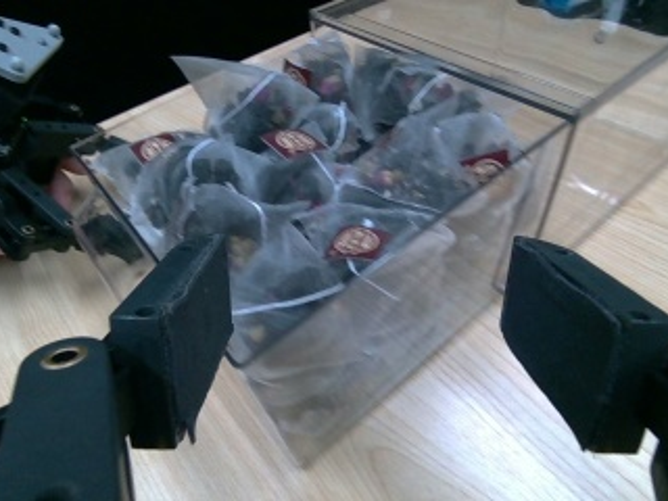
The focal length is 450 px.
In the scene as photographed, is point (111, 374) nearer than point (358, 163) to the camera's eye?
Yes

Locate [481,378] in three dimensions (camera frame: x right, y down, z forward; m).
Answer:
(0.069, 0.060, 0.211)

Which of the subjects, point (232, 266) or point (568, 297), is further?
point (232, 266)

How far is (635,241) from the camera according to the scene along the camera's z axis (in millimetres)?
261

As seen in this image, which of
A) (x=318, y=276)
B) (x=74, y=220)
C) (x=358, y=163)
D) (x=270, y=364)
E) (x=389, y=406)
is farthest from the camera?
(x=74, y=220)

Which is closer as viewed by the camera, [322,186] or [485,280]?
[322,186]

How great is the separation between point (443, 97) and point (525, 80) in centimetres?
21.8

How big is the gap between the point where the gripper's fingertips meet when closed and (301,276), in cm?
4.0

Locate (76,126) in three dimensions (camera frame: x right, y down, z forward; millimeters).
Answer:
(-172, -83, 299)

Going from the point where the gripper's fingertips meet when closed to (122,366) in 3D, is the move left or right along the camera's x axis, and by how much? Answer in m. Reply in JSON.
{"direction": "left", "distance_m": 0.041}

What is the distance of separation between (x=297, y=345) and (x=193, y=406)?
0.166 feet

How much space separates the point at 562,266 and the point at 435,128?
0.303ft

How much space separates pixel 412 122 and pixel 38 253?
0.26 metres

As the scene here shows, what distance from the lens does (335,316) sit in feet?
0.45

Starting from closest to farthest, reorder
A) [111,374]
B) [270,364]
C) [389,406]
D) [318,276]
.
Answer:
[111,374]
[270,364]
[318,276]
[389,406]

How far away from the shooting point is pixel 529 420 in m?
0.20

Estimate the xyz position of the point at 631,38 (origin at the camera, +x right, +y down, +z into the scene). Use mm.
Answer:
(194, -138, 296)

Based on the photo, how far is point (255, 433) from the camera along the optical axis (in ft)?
0.66

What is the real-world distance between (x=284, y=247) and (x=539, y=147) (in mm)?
97

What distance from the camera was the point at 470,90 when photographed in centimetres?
18.9

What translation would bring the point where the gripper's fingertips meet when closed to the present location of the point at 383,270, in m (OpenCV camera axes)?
(0.008, -0.002, 0.031)

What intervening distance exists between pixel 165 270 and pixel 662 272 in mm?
262

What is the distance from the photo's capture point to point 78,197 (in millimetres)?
311

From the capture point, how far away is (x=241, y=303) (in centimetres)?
14.4

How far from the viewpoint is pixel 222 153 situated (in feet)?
0.59

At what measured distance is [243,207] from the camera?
0.16 m

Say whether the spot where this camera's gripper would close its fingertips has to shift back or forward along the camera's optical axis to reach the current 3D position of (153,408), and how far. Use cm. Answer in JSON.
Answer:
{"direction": "back", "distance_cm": 4.0}
